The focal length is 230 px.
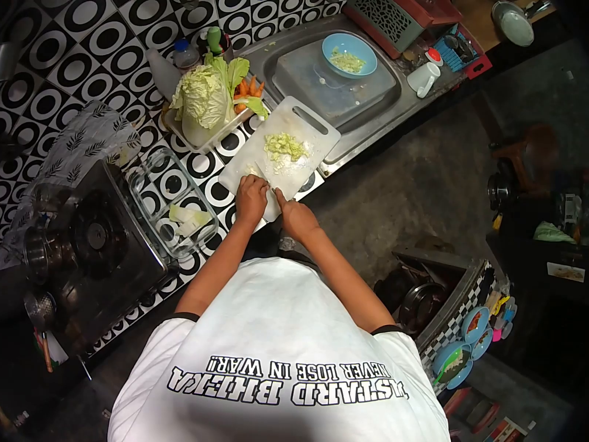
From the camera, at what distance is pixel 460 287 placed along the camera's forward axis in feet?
2.578

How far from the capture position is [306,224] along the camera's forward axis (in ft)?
1.610

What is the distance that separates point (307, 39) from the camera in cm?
60.5

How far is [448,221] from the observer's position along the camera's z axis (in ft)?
5.357

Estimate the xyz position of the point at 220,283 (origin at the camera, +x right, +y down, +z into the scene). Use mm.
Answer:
(-133, 113, 383)

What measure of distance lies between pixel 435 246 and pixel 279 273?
4.931ft

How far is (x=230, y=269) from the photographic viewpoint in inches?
16.86

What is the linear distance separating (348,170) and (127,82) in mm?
1361

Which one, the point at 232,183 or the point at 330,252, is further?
the point at 232,183

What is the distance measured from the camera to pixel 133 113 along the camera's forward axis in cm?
49.6

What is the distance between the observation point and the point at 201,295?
1.153 feet

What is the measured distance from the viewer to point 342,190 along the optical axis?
4.836 feet

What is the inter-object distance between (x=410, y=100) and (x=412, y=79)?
0.349 feet

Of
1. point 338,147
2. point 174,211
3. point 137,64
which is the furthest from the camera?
point 338,147

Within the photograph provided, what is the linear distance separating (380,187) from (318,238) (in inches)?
48.48

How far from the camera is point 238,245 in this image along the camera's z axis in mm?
470

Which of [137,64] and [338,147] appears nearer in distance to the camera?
[137,64]

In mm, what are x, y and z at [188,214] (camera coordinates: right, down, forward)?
(-291, -19, 575)

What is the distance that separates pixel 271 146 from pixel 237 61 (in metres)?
0.250

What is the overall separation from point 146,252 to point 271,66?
681mm

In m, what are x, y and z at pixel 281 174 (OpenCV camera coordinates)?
(-0.034, -0.124, 0.600)

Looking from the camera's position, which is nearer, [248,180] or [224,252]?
[224,252]

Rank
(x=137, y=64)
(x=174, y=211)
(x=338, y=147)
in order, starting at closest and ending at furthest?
(x=137, y=64)
(x=174, y=211)
(x=338, y=147)
